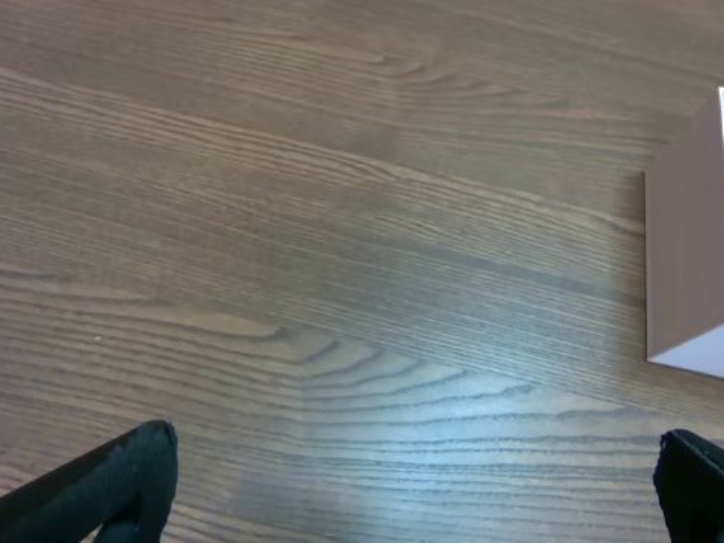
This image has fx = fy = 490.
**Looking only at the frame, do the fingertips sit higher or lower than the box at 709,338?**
lower

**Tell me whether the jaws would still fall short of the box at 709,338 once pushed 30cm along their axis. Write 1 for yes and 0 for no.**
0

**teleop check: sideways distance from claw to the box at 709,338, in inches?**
right 7.2

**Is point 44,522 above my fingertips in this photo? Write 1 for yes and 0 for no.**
0

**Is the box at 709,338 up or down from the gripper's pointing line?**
down

